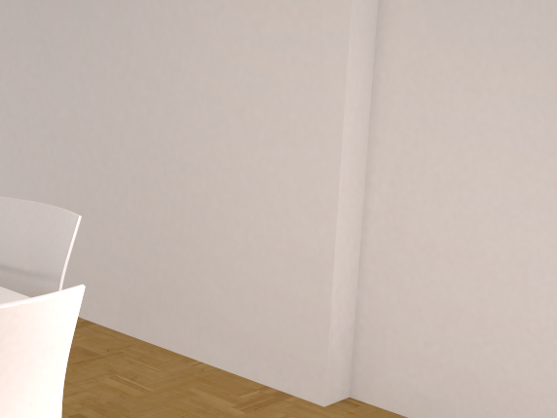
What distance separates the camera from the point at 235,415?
3.60 m

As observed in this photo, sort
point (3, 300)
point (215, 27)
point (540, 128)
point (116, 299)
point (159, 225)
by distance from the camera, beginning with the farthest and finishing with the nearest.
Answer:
point (116, 299) > point (159, 225) > point (215, 27) > point (540, 128) > point (3, 300)

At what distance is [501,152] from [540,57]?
14.8 inches

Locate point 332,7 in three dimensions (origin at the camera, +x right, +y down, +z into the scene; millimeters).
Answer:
(222, -826, 3563)

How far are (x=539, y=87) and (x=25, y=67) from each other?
10.2 ft

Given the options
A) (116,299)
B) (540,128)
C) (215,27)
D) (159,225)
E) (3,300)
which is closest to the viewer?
(3,300)

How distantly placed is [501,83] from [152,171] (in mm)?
1880

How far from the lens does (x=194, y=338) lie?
4.28 meters

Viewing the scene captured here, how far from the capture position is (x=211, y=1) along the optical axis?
13.2ft

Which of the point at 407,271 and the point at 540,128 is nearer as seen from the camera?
the point at 540,128

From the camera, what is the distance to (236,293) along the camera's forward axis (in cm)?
406

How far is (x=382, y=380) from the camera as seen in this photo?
148 inches

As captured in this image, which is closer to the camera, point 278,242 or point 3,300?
point 3,300

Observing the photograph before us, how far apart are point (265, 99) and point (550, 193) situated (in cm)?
133

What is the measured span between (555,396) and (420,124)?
1.19 m

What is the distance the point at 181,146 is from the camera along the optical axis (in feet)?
13.9

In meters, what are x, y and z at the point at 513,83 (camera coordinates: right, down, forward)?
(0.88, -0.47, 3.25)

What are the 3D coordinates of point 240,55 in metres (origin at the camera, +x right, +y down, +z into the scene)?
(-0.17, -0.69, 3.93)

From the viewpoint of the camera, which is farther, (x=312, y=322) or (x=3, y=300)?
(x=312, y=322)

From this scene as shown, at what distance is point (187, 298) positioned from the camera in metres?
4.29

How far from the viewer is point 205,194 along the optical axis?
4.15m

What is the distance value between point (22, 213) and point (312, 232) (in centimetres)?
125

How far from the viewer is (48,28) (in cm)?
491
